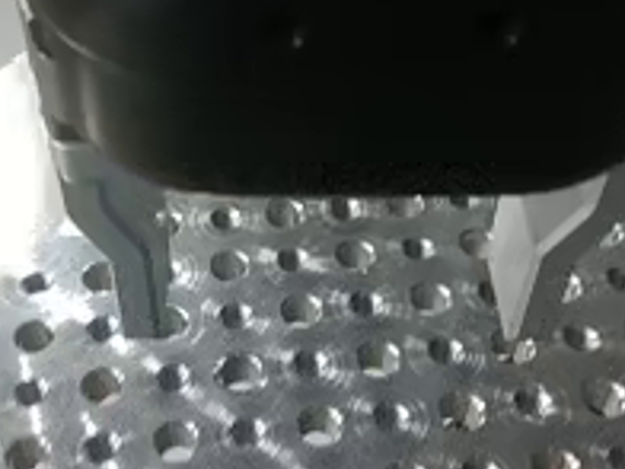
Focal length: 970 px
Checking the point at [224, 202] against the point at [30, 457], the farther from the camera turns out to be the point at [224, 202].
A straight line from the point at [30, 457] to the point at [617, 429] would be 11.4 cm long.
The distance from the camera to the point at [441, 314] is 20.9 cm.
